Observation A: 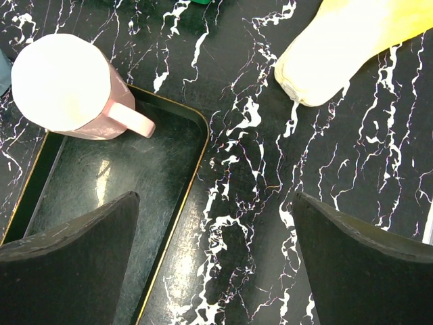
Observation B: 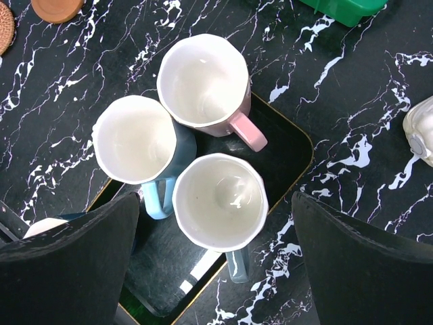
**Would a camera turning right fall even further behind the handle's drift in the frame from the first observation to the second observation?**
no

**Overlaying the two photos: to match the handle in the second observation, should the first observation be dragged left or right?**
right

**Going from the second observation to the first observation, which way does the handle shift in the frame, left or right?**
left

